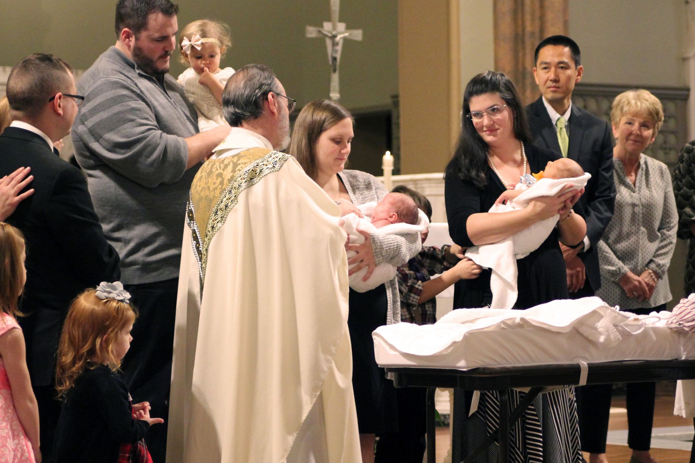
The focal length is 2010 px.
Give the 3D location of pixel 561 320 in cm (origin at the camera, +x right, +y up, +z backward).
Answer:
(72, -30, -675)

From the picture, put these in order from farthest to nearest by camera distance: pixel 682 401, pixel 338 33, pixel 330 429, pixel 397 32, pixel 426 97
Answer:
pixel 397 32 > pixel 338 33 > pixel 426 97 > pixel 682 401 > pixel 330 429

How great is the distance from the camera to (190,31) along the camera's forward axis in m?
8.60

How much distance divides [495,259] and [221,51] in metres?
1.71

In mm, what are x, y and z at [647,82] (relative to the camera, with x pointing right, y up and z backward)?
(2755, 1367, -18396)

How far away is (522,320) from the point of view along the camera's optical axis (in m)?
6.67

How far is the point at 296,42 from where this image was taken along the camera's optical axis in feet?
87.0

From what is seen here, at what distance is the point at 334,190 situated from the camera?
793cm

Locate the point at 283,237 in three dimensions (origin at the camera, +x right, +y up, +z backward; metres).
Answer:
(-0.22, -0.02, -6.72)

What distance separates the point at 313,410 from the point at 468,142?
1664mm

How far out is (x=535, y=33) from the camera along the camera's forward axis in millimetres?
16393

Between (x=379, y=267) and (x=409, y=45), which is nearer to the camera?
(x=379, y=267)

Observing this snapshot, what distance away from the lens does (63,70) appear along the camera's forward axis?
6.59 meters

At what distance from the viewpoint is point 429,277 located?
28.3ft

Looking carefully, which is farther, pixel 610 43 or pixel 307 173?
pixel 610 43

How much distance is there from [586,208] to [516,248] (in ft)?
4.59

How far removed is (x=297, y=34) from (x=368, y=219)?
19.0m

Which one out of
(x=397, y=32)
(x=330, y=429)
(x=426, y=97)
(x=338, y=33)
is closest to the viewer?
(x=330, y=429)

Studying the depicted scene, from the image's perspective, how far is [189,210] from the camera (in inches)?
279

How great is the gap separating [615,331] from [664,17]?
39.5ft

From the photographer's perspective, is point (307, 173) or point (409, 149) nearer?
point (307, 173)

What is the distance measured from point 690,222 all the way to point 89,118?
4.56 metres

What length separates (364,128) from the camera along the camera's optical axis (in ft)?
85.1
